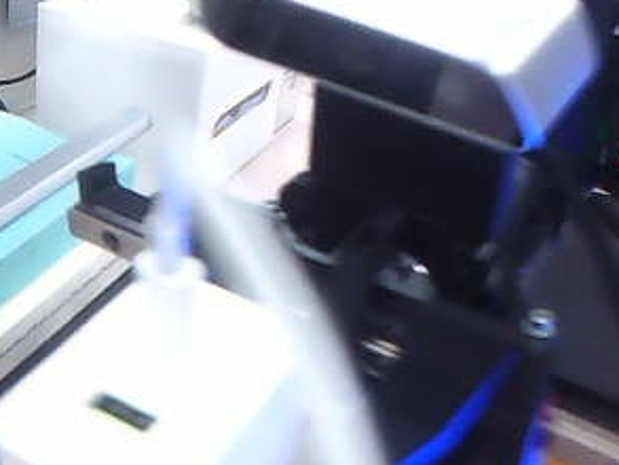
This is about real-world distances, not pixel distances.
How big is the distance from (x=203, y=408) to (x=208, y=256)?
80mm

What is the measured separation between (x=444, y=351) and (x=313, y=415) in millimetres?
39

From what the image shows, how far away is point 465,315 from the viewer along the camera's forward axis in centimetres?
20.4

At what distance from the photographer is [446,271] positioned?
0.224 meters

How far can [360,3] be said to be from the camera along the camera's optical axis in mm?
171

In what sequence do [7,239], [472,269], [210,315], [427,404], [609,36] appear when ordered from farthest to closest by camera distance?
[7,239]
[609,36]
[472,269]
[427,404]
[210,315]

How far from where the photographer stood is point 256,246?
0.764 ft

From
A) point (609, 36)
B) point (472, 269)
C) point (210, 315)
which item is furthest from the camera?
point (609, 36)

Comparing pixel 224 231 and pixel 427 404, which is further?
pixel 224 231

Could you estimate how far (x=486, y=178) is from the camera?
0.679 ft

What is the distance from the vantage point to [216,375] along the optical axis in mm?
156

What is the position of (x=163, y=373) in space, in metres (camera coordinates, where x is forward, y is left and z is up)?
(0.155, 0.023, -0.022)

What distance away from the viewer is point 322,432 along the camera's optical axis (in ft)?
0.581

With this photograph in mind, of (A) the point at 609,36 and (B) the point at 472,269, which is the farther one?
(A) the point at 609,36

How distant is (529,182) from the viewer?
217 millimetres

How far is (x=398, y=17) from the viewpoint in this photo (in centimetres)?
16.8

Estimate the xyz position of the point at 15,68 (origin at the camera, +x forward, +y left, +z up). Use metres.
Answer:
(0.764, 0.228, 0.128)

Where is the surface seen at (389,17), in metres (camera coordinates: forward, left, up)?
(0.168, -0.014, 0.038)

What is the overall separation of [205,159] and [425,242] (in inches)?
18.36

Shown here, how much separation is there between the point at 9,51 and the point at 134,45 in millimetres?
164

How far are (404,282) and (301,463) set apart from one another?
63 mm
